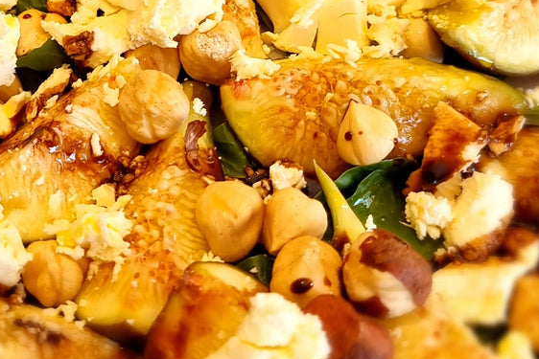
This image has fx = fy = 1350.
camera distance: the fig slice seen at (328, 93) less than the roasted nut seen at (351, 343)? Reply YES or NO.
NO
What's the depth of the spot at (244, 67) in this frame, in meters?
Approx. 0.278 m
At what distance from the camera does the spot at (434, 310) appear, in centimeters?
Approx. 25.2 cm
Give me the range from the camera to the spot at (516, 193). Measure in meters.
Approx. 0.264 m
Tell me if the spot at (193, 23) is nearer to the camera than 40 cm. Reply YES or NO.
YES
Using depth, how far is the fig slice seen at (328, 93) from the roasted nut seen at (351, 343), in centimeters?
Approx. 6.1 cm
